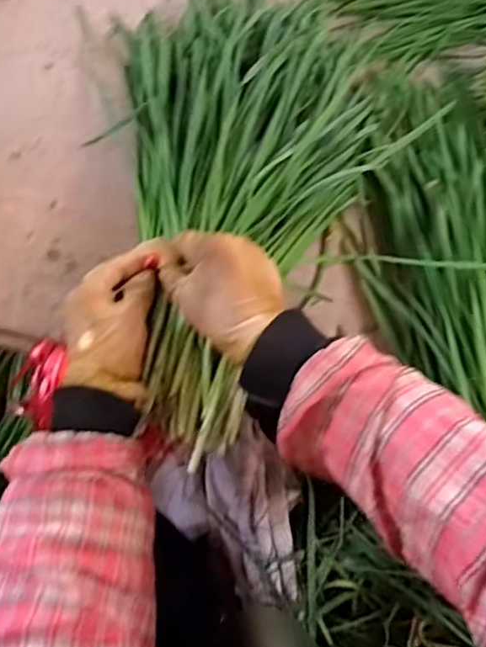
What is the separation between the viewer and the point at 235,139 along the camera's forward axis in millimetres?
487

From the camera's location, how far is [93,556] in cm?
35.2

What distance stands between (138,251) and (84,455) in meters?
0.166

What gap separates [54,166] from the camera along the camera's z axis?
56.7 centimetres

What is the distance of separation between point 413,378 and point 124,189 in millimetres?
345

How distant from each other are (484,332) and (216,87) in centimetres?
33.2

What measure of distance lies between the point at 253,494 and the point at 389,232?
0.350 m

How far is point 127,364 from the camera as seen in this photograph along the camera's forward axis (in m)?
0.399

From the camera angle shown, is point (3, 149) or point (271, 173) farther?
point (3, 149)

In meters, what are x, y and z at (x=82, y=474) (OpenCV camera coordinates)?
(-0.104, 0.094, 0.363)

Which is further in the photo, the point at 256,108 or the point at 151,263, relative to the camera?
the point at 256,108

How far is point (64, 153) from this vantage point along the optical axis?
1.874 feet

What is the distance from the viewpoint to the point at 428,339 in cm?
48.4

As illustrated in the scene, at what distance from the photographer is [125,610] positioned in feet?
1.198

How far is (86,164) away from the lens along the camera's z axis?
56.3 cm

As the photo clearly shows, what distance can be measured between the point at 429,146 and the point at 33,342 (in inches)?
17.60

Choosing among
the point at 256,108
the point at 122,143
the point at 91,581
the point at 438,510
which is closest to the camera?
the point at 438,510

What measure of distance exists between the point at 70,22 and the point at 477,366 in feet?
2.017

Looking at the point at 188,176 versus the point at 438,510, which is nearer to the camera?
the point at 438,510

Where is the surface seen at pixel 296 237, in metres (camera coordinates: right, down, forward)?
(0.046, -0.078, 0.482)

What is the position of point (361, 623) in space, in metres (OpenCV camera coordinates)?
(0.120, 0.303, 0.622)

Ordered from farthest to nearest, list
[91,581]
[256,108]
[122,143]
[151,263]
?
[122,143]
[256,108]
[151,263]
[91,581]

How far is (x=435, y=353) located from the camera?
0.475m
